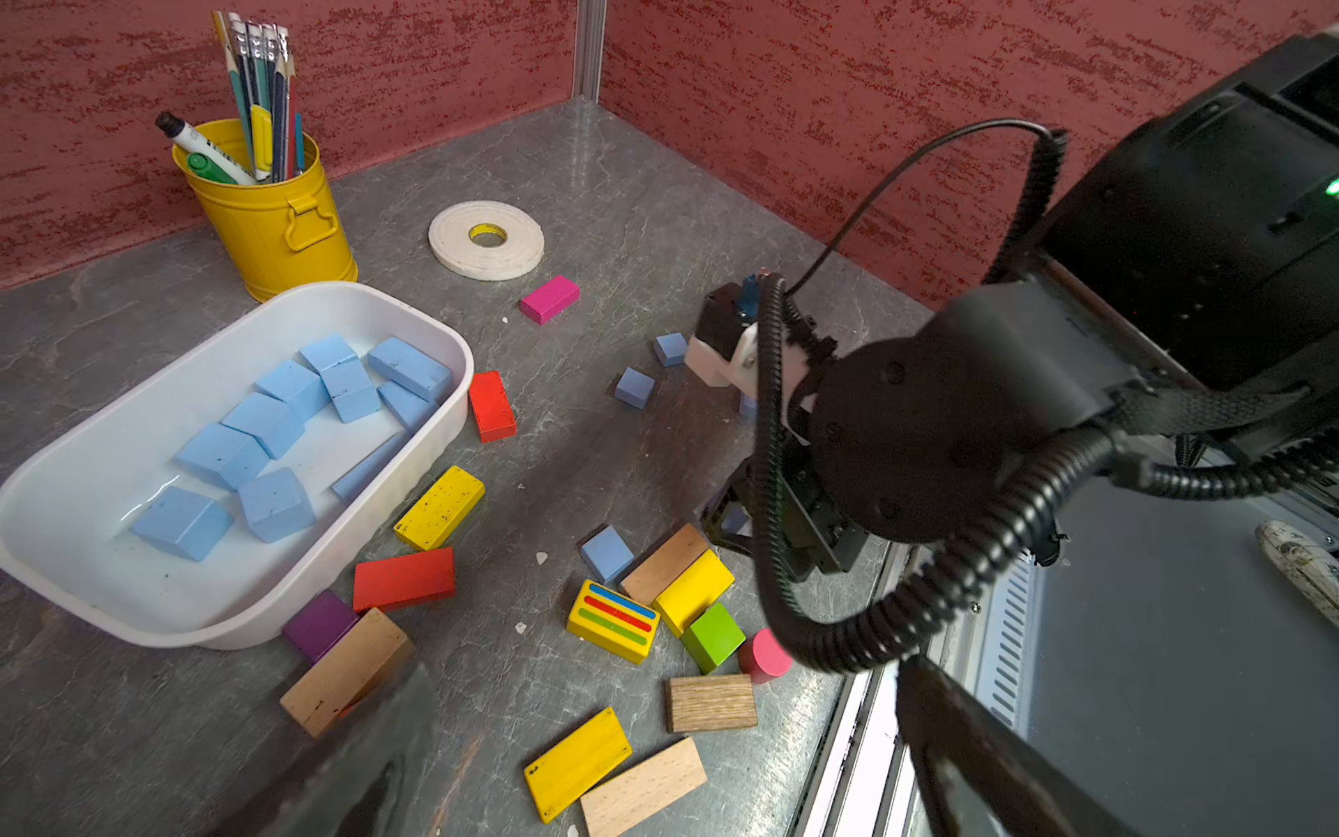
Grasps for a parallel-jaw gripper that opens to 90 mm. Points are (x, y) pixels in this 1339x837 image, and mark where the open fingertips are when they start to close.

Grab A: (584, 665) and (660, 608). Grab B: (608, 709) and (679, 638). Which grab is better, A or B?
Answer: A

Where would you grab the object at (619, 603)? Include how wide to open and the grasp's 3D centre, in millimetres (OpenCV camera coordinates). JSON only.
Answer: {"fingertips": [[596, 665], [625, 591]], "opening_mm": 51, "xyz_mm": [-38, 142, 335]}

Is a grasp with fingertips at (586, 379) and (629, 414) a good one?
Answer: No

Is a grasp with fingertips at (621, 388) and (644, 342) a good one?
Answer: No

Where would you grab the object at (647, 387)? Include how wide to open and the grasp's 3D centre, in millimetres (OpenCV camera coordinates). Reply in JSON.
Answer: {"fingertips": [[610, 381], [658, 402]], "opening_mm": 52, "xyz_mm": [-29, -20, 464]}

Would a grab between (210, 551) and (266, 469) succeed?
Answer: No

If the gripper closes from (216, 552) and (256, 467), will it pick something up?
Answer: No

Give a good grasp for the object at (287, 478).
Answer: [[268, 559], [314, 476]]

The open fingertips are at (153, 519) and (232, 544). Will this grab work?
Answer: Yes

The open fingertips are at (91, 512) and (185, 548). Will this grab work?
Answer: No

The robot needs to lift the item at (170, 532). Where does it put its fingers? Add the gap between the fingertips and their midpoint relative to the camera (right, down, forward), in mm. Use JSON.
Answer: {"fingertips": [[130, 520], [247, 552]], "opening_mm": 75, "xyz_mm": [-312, 75, 308]}

